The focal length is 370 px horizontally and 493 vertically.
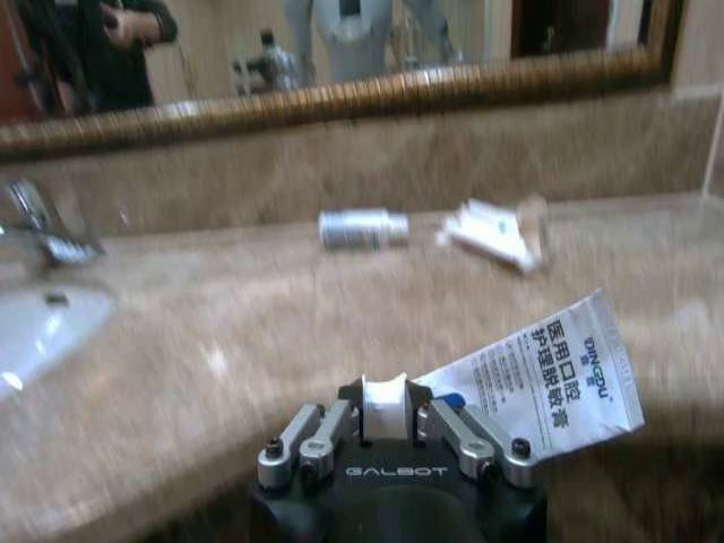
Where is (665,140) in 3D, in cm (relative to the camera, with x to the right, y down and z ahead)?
(47.4, -16.3, 57.4)

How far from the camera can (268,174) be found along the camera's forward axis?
2.105ft

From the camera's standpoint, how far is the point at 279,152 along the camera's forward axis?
0.628m

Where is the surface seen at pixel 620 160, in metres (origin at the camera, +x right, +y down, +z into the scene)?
(0.413, -0.144, 0.589)

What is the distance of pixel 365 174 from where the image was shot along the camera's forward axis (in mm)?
637

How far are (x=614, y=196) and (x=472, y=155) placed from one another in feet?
0.790

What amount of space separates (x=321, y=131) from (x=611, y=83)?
0.456m

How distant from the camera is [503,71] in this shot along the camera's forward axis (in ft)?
1.841

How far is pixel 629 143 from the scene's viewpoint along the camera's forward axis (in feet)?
1.887

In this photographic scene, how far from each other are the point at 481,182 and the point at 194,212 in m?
0.526

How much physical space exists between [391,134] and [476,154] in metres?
0.143

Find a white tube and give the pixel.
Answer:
(531, 379)

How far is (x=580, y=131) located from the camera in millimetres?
582

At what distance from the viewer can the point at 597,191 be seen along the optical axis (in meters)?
0.608

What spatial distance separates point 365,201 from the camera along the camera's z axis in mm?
654
